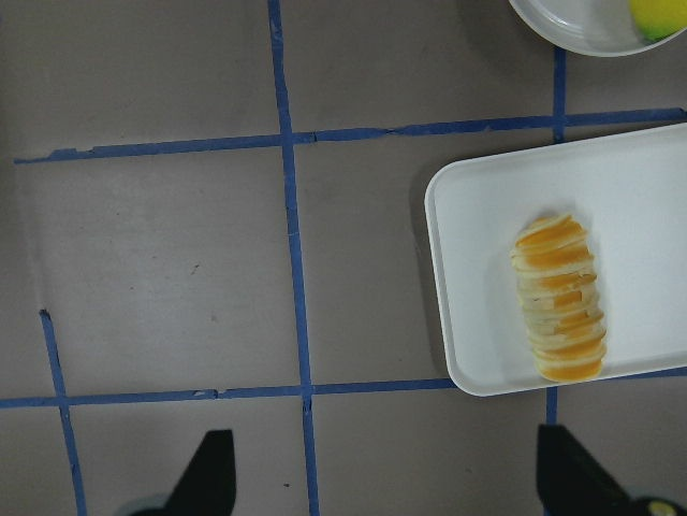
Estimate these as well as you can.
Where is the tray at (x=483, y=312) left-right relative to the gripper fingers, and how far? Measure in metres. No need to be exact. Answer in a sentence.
The left/right displacement of the tray at (x=483, y=312) relative to the tool tip is 0.12m right.
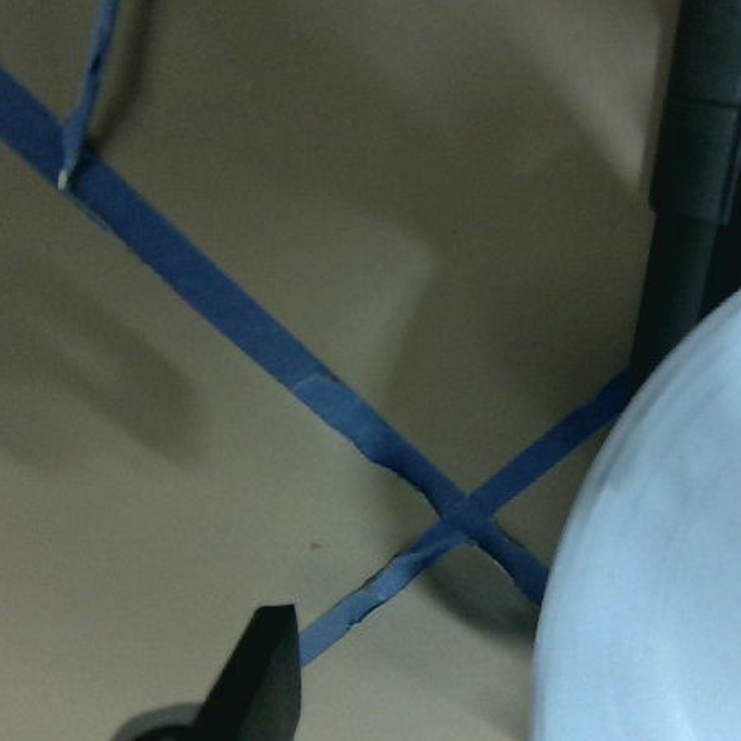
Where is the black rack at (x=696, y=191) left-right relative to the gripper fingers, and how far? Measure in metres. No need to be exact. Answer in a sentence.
The left/right displacement of the black rack at (x=696, y=191) relative to the tool tip is 0.03m right.
